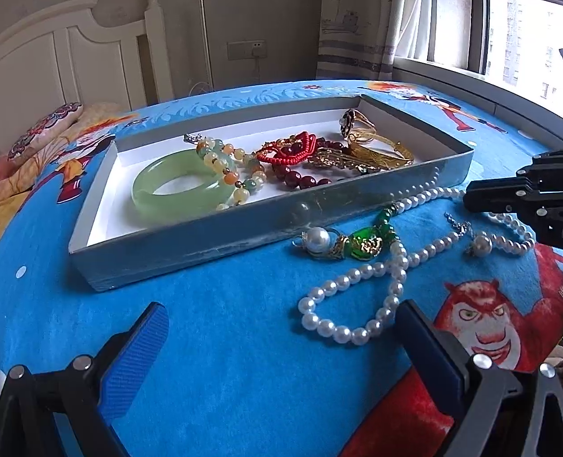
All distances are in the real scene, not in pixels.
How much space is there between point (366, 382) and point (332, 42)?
3.514ft

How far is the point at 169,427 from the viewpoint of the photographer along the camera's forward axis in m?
0.080

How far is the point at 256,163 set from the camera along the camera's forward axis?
21.1 cm

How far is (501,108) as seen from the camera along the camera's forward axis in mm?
402

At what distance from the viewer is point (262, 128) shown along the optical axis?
28.2 cm

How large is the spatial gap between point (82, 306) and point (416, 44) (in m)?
1.046

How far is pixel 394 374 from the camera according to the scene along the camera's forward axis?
0.094 m

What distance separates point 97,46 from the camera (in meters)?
0.775

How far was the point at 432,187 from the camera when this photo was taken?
18.2cm

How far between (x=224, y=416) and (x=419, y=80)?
2.738 ft

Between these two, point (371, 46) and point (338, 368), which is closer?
point (338, 368)

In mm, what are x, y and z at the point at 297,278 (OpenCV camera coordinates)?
(8, 25, 137)

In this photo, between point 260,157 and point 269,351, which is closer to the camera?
point 269,351

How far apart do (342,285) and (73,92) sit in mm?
1362

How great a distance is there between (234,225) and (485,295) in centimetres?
14.1

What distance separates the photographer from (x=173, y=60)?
3.150 feet

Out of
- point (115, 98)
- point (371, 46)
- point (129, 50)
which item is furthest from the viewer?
point (115, 98)

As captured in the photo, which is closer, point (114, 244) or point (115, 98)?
point (114, 244)

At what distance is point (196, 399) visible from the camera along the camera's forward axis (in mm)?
90

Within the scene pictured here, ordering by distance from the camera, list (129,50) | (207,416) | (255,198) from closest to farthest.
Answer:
(207,416)
(255,198)
(129,50)

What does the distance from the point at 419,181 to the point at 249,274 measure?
129 mm

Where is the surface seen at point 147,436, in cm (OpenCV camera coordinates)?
(-5.3, 8.2, 7.5)

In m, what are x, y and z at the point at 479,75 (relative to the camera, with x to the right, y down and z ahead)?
(0.714, -0.551, 0.678)
